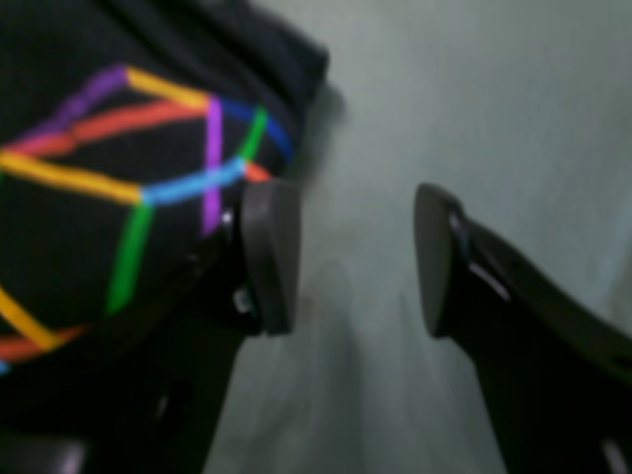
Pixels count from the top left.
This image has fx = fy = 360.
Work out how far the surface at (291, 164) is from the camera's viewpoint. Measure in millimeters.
166 mm
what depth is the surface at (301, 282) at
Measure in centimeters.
15.0 cm
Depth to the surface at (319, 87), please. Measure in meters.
0.172 m
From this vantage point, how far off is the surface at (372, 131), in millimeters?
165 mm
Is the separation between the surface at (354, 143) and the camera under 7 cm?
no
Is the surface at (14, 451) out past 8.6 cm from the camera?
no
